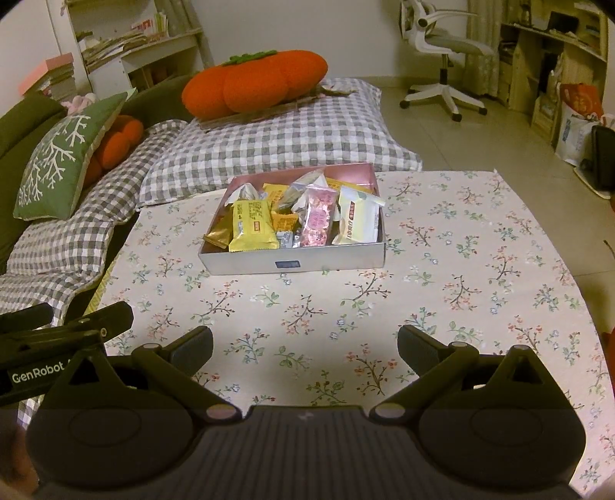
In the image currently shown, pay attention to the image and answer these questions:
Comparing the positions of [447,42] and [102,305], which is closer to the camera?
[102,305]

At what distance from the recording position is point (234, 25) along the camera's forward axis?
5.129ft

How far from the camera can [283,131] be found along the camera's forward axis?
1.725ft

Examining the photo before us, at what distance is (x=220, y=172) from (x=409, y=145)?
3.421 feet

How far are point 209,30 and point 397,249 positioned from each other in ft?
7.514

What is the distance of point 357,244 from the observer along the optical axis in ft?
1.094

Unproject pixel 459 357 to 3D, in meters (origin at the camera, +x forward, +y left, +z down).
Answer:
(0.076, -0.048, 0.030)

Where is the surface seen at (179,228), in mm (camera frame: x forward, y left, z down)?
(488, 229, -60)

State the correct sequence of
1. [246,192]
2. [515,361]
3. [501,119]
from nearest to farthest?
1. [515,361]
2. [246,192]
3. [501,119]

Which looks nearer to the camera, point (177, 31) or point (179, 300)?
point (179, 300)

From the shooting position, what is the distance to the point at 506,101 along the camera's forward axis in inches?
58.63

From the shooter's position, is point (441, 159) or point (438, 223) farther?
point (441, 159)

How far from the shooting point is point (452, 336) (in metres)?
0.281

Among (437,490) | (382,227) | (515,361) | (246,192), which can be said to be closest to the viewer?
(437,490)

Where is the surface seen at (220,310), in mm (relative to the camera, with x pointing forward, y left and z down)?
(361, 110, 65)

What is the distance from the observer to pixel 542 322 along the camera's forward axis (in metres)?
0.260

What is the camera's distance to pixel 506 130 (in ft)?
4.190

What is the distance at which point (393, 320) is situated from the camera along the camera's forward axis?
0.309 metres

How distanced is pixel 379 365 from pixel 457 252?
0.651 feet

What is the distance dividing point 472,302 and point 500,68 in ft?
7.303

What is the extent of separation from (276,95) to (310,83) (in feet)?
0.319

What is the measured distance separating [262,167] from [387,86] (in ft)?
6.363

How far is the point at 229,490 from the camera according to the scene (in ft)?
0.111
